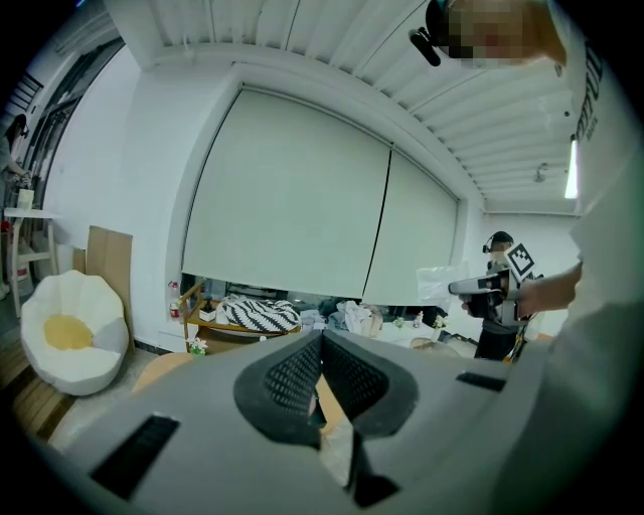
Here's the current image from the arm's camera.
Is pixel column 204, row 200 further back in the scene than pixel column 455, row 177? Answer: no
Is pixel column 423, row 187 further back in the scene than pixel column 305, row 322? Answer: yes
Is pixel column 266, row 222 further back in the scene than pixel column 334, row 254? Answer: no
